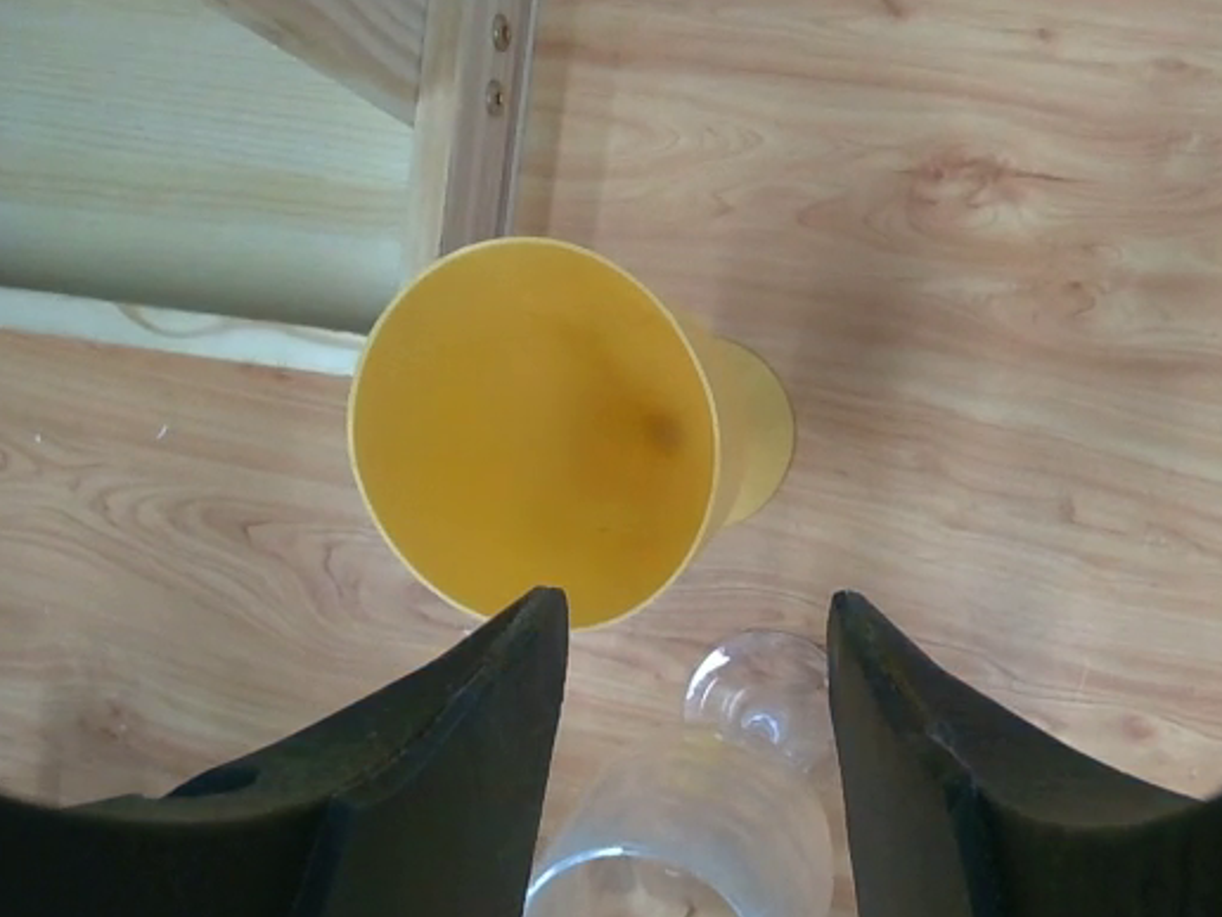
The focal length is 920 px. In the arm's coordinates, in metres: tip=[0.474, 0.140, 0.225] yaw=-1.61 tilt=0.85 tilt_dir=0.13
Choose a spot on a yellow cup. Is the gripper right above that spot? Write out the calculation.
Yellow cup: at (555, 434)
Spot straight below the gripper: (815, 530)
Error right in the picture: about -0.065 m
Error up in the picture: about 0.032 m
Picture right, in the arm's axes = (cos(yaw), sin(yaw)) = (cos(-1.61), sin(-1.61)) = (-0.039, -0.999)
Picture up, in the arm's axes = (-sin(yaw), cos(yaw)) = (0.999, -0.039)
Move = error right * picture right + error up * picture up = -0.065 * (-0.039, -0.999) + 0.032 * (0.999, -0.039) = (0.035, 0.064) m
Goal = tip + move = (0.474, 0.140) + (0.035, 0.064) = (0.509, 0.204) m
Length of the move = sqrt(0.035^2 + 0.064^2) = 0.073 m
Lined up (within 0.02 m)? 0.073 >= 0.02, so no
